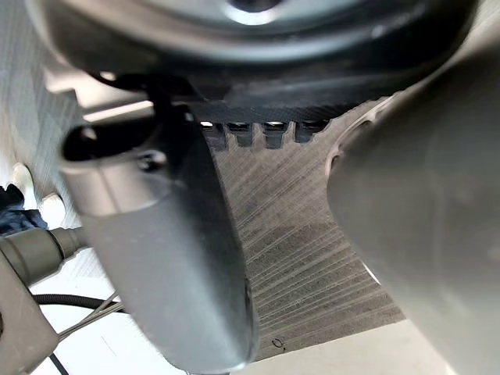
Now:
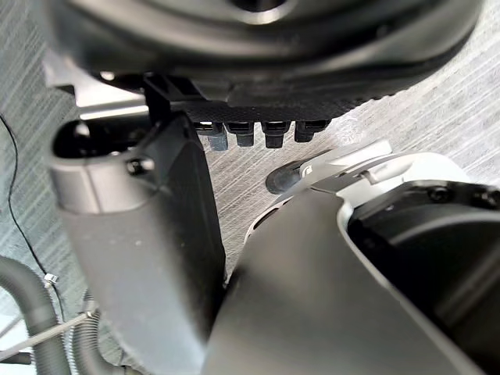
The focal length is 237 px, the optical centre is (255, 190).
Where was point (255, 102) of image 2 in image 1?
on the gripper
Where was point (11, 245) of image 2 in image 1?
hidden
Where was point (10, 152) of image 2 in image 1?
hidden
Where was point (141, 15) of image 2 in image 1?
moved
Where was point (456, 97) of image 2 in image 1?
out of view
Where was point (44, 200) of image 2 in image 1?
hidden
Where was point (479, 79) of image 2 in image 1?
out of view
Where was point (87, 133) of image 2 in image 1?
on the gripper
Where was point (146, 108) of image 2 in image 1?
moved
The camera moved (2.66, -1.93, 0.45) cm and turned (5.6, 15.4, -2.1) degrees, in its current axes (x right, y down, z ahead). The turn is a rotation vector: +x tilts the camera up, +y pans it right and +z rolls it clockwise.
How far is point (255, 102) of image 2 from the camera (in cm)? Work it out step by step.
In image 1: it moves with the camera, so can't triangulate
Depth ≈ 6.2 cm
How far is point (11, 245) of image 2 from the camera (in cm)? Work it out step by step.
In image 1: hidden, so can't triangulate
Depth ≈ 90.7 cm
